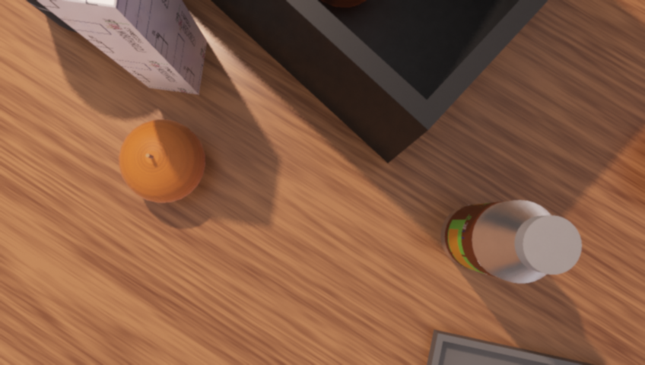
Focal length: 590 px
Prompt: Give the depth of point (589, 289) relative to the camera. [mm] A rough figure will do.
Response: about 453 mm

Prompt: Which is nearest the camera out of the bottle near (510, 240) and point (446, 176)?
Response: the bottle near (510, 240)

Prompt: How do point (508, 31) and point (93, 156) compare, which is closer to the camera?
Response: point (508, 31)

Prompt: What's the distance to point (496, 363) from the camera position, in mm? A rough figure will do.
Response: about 446 mm

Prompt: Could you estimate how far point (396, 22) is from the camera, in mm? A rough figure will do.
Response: about 462 mm

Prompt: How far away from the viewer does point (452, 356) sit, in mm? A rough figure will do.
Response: about 446 mm

